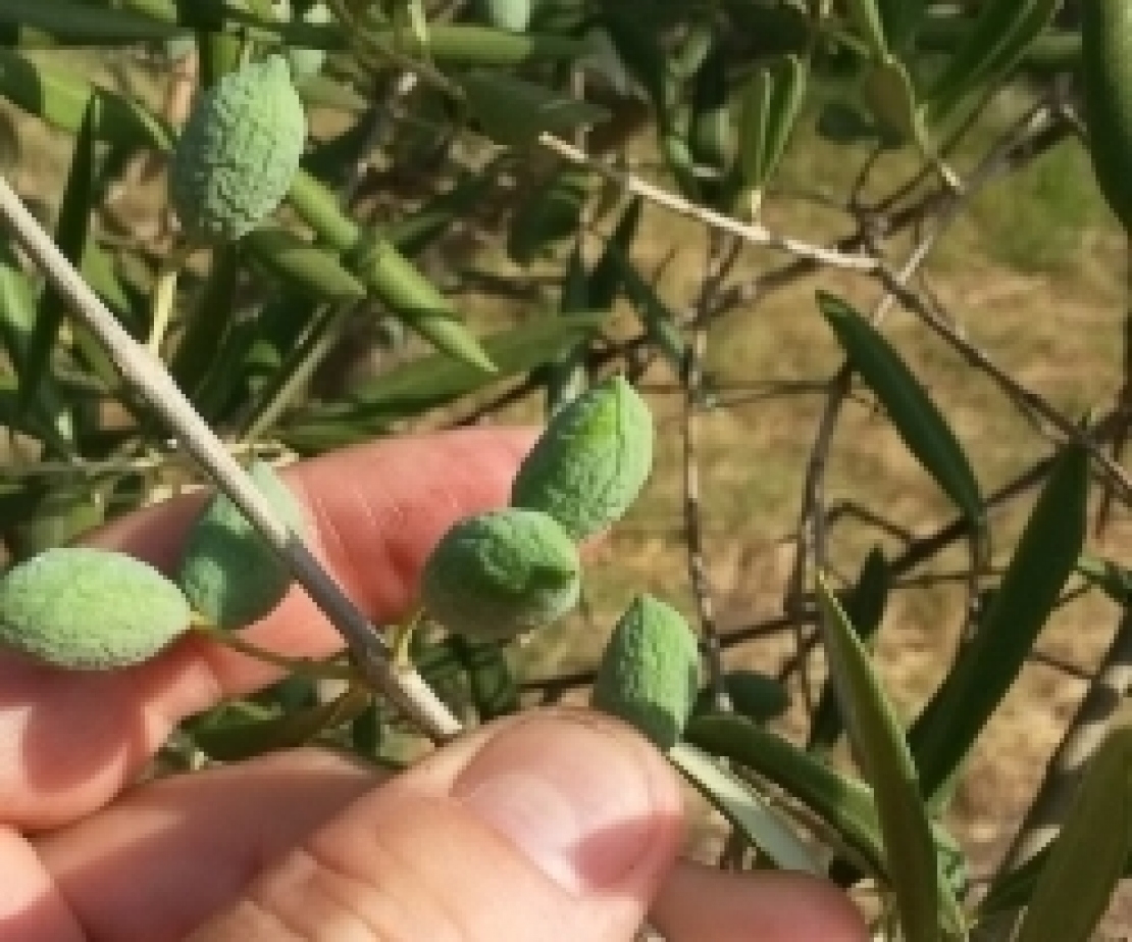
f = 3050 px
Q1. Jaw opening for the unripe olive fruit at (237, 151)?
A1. about 1.1 centimetres

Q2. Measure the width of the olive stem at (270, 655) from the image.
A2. about 0.1 centimetres

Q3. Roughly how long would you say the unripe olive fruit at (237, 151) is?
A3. about 1.8 centimetres

